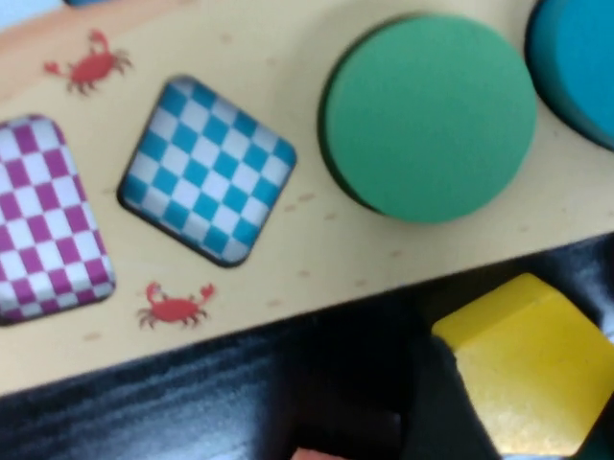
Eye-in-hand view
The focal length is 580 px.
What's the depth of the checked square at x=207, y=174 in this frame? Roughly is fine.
Approximately 109 mm

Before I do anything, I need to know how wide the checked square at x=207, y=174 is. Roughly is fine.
Approximately 27 mm

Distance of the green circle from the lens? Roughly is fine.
Approximately 103 mm

